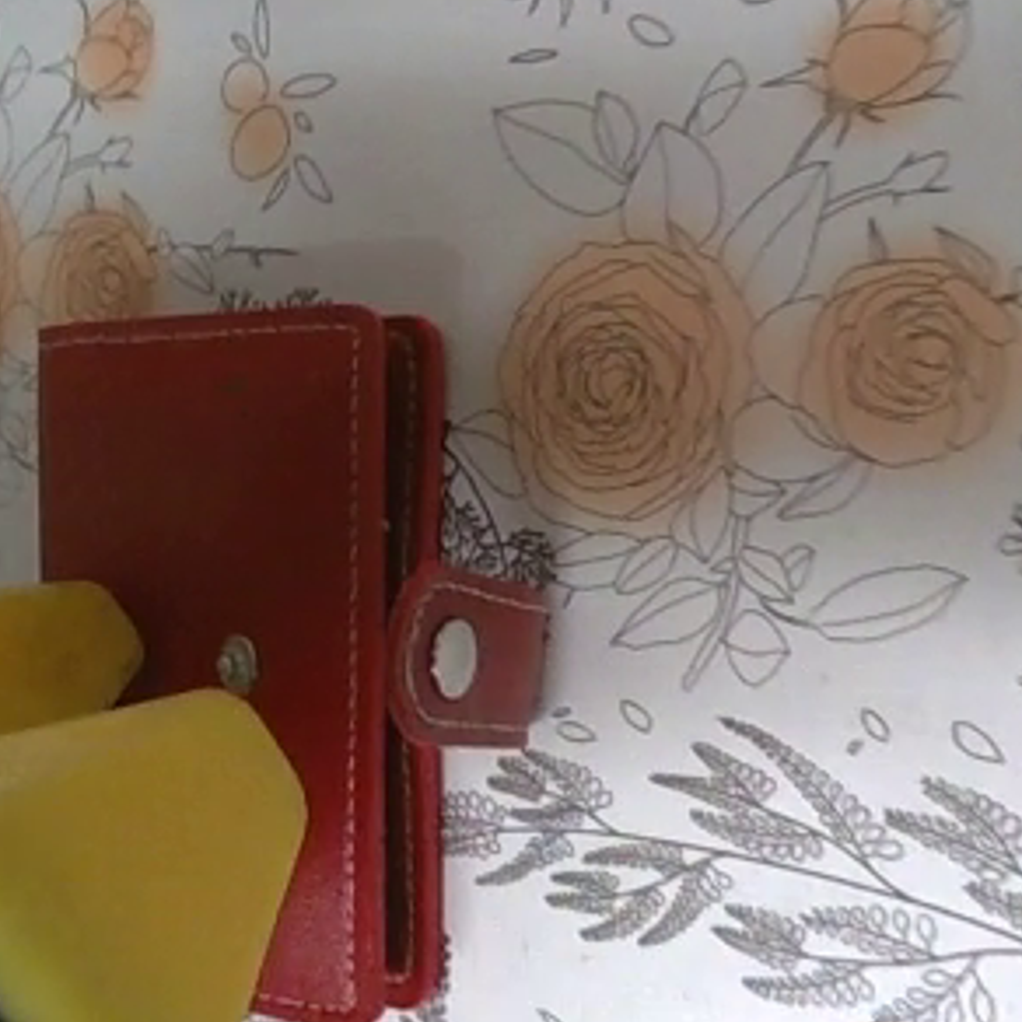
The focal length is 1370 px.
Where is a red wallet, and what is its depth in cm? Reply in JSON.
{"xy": [236, 460], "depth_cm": 19.7}
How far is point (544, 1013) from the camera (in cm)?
19.9
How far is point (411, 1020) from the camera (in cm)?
21.0
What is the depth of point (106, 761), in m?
0.108
